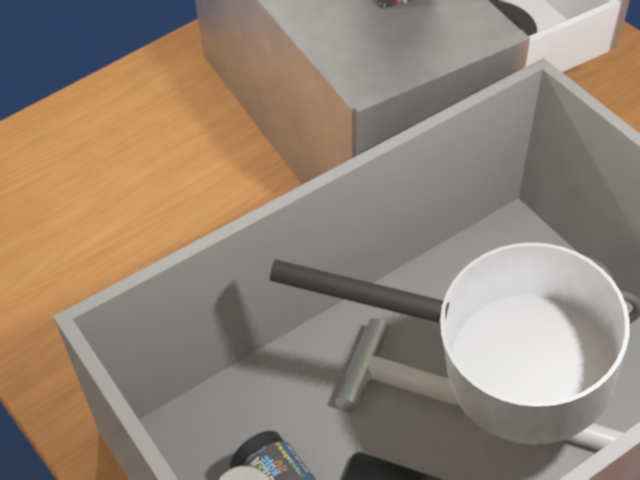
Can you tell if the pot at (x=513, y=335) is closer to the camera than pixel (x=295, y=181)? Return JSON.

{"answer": true}

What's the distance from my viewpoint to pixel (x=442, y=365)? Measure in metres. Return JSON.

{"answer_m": 1.16}

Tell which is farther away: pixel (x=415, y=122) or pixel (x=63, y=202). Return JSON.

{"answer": "pixel (x=63, y=202)"}

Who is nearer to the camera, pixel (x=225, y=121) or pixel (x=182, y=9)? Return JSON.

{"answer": "pixel (x=225, y=121)"}

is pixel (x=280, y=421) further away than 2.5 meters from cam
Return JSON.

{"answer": false}

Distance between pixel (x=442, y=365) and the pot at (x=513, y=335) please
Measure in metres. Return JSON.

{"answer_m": 0.13}

